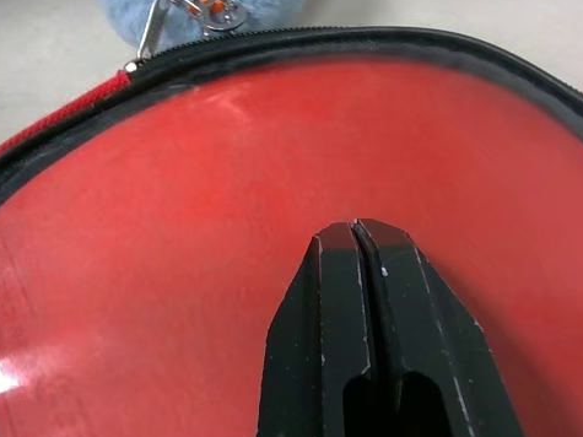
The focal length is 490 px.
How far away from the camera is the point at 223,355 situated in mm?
97

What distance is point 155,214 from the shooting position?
114 mm

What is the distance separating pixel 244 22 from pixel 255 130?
4.5 cm

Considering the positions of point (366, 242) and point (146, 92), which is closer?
point (366, 242)

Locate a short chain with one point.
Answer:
(185, 5)

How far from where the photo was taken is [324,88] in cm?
12.8

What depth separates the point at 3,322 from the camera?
104 millimetres

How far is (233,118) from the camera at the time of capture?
4.96 inches

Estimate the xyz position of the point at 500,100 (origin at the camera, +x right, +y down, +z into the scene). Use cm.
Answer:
(5.5, -3.1, 12.4)

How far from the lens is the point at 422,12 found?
17.7 cm

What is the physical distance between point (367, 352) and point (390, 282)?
0.013 m

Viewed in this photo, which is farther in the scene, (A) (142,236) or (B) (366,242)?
(A) (142,236)

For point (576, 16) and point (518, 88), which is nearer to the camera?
point (518, 88)

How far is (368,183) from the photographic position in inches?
4.49

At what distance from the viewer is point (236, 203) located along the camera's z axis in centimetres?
11.4

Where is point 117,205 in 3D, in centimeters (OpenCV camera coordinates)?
(-4.2, -0.3, 11.6)

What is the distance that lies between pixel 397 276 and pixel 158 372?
0.175 feet
